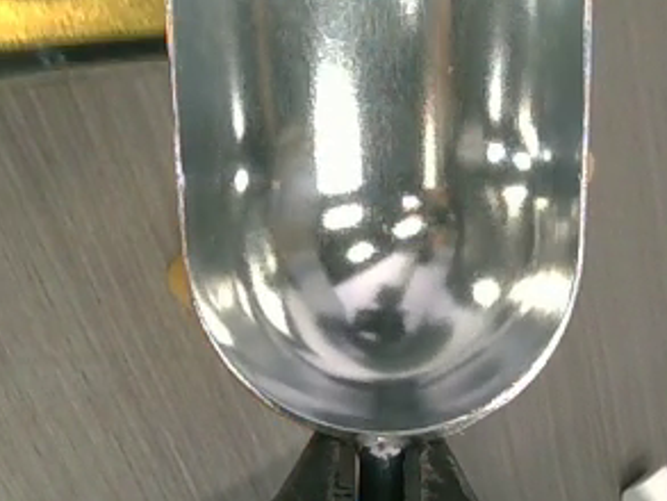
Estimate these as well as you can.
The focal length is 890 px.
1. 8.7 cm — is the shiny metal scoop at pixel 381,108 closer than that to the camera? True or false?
false
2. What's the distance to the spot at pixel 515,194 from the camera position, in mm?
121 mm
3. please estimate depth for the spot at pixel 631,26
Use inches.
20.4 in
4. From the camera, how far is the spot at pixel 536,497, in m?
0.535 m
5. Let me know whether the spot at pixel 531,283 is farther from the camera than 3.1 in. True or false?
true
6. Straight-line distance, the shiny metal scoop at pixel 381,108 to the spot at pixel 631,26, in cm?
44.7 cm
